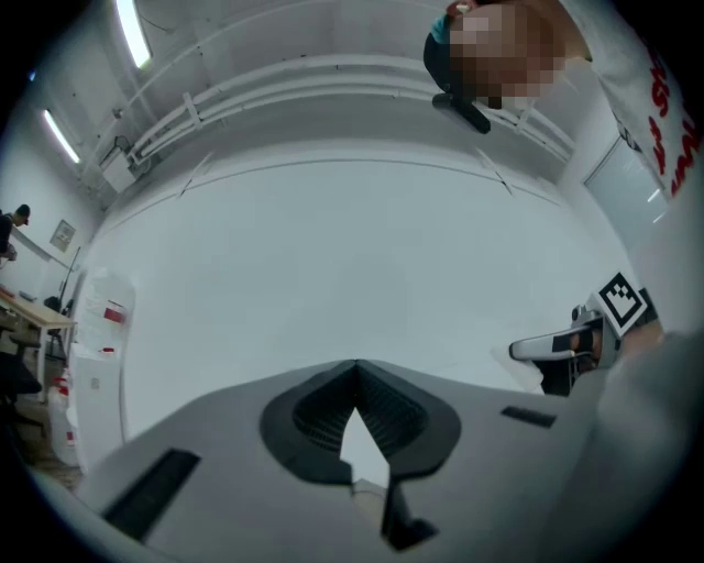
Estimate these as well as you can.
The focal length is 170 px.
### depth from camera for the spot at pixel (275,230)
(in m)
approximately 0.619 meters

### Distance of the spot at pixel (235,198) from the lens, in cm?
approximately 72.6 centimeters

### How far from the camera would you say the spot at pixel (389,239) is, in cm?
approximately 58.2 centimeters

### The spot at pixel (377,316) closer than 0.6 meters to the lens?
yes

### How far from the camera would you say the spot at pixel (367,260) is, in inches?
approximately 21.6 inches

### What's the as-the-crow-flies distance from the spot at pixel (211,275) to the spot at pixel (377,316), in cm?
approximately 65.1 centimeters

